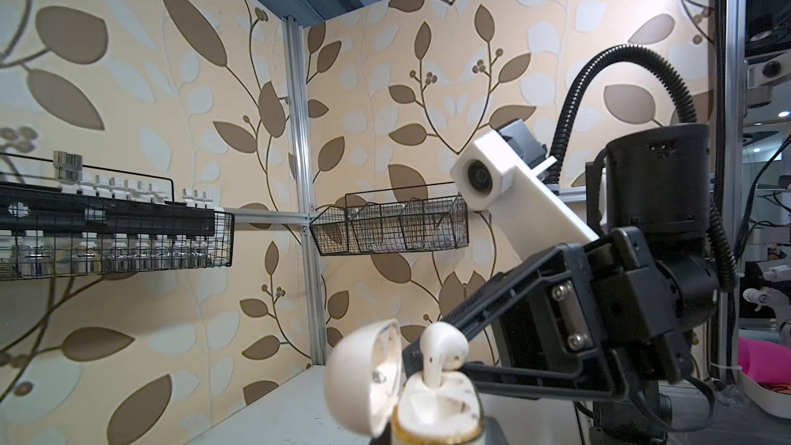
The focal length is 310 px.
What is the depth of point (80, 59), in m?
0.487
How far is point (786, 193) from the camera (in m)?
0.613
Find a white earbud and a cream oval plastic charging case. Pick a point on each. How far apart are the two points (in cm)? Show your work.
White earbud: at (444, 345), depth ≈ 8.5 cm
Cream oval plastic charging case: at (438, 414), depth ≈ 6.9 cm
Offset in the image plane ≈ 1.0 cm
Depth offset = 8.5 − 6.9 = 1.6 cm
Straight-line distance = √(offset in the image plane² + depth offset²) = √(1.0² + 1.6²) = 1.9 cm
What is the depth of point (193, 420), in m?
0.620
